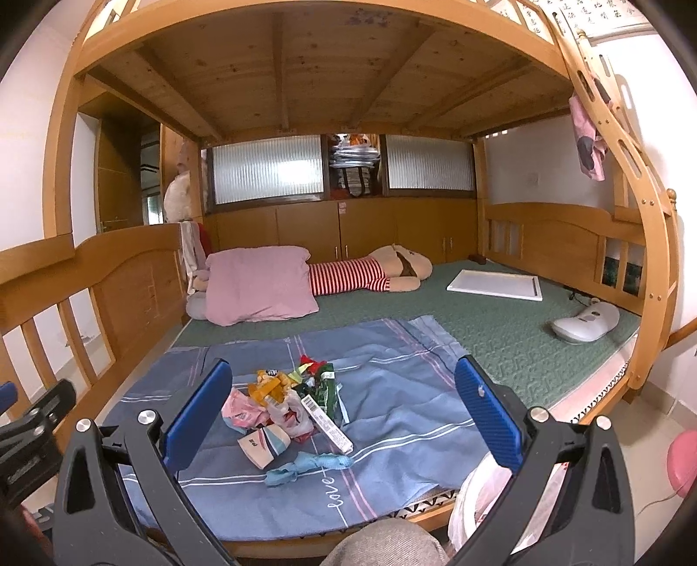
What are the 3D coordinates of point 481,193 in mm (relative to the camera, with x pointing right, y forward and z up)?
(996, 1714, 651)

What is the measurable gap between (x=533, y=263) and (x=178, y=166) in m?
2.40

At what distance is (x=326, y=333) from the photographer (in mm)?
922

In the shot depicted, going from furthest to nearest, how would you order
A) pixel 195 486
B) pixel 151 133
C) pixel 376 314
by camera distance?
pixel 151 133, pixel 376 314, pixel 195 486

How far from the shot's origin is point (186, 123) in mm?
993

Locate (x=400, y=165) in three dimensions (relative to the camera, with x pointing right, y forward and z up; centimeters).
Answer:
(37.0, 165.2, 78.0)

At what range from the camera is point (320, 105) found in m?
1.12

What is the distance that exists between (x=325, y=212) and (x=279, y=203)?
11.40 inches

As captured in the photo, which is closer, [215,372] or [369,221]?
[215,372]

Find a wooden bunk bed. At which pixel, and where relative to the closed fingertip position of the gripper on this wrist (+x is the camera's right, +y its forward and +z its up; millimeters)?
[557, 243], offset (1154, 989, 248)

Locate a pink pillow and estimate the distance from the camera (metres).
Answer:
(257, 283), 1.119 metres

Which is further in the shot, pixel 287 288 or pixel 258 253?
pixel 258 253

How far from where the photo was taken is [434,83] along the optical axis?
0.87m

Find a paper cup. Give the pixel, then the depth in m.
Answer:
[261,443], 0.405 m

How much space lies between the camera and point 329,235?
163.4 centimetres

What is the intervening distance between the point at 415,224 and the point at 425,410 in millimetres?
1406

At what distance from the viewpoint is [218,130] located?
1.16 metres

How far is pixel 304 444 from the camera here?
447 millimetres

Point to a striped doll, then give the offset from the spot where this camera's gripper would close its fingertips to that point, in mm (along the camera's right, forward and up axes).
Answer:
(348,274), offset (14, 1223, 78)

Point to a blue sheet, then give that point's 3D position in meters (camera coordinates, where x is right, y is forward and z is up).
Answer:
[392, 413], at (0.099, 0.517, -0.278)

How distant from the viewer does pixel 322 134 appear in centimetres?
143.7

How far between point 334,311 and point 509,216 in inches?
51.32
